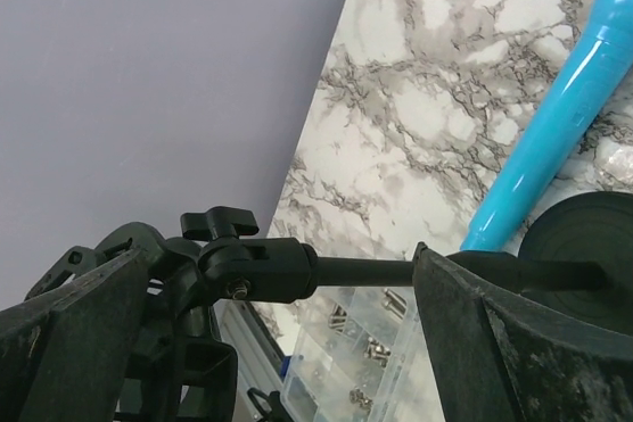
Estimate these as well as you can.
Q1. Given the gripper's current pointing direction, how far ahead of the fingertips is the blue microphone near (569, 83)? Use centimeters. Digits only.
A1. 15.8

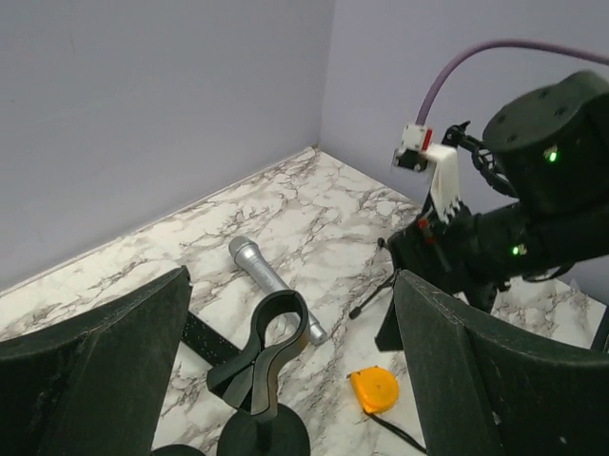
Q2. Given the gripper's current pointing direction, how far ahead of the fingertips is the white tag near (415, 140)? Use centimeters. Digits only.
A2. 16.5

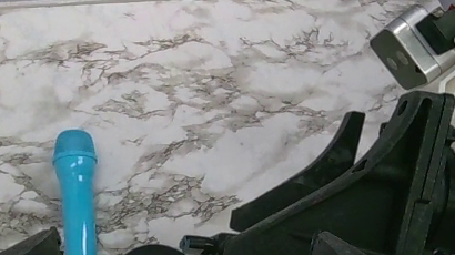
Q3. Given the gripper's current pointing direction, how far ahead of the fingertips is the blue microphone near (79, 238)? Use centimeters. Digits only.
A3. 16.9

